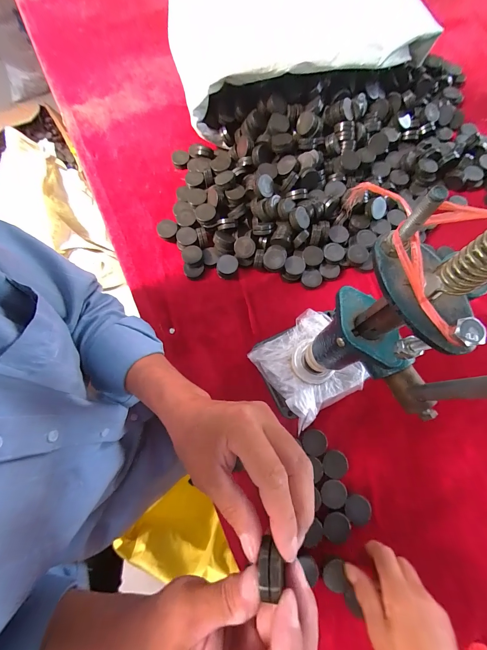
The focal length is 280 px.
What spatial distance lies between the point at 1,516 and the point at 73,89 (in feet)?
2.35

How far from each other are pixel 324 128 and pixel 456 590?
26.25 inches

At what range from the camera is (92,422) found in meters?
0.33

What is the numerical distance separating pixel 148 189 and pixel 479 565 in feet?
2.35

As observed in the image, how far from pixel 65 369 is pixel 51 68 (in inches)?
27.08

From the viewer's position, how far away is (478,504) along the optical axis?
1.175ft

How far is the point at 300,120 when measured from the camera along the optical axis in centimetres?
46.6

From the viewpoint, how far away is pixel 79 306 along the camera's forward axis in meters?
0.32

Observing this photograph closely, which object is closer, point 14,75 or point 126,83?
point 126,83

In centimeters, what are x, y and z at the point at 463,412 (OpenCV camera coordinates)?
(31.2, 12.4, 39.0)

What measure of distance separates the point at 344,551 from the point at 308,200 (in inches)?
18.95

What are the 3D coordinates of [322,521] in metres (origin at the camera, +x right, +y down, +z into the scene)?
(0.099, 0.245, 0.343)

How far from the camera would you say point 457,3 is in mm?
654

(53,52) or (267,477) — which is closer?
(267,477)

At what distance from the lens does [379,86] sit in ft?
1.62

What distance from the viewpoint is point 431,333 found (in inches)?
5.65

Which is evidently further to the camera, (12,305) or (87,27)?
(87,27)

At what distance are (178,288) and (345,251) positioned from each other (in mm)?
279

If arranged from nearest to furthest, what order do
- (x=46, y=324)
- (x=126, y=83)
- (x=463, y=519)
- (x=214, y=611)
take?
1. (x=214, y=611)
2. (x=46, y=324)
3. (x=463, y=519)
4. (x=126, y=83)

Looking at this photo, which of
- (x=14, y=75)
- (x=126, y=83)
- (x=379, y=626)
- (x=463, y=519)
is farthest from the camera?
(x=14, y=75)

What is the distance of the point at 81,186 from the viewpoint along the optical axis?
38.15 inches

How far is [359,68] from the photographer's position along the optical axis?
0.44 metres

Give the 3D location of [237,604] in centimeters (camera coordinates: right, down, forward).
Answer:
(-0.4, 17.5, 17.3)
